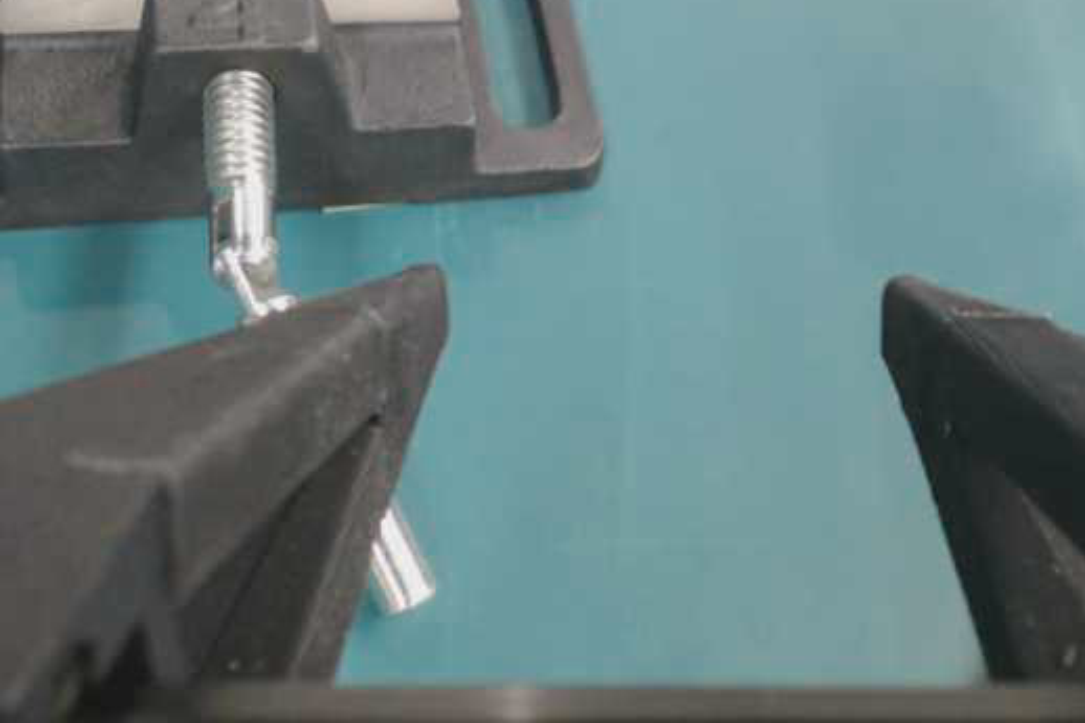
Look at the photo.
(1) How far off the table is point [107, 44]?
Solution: About 29 millimeters.
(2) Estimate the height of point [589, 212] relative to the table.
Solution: About 0 millimeters.
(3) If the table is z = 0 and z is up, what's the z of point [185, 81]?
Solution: About 44 millimeters.
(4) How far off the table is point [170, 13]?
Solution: About 53 millimeters.
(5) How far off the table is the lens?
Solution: About 254 millimeters.
